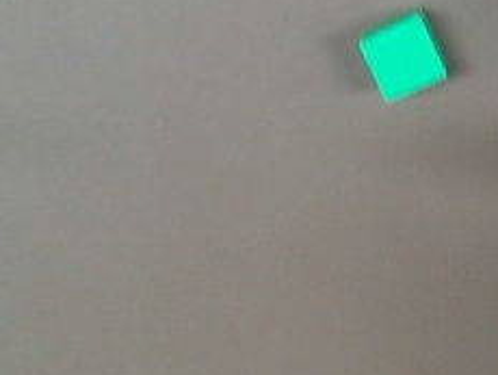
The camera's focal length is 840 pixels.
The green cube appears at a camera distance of 44.6 cm.
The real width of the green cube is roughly 3.7 cm.
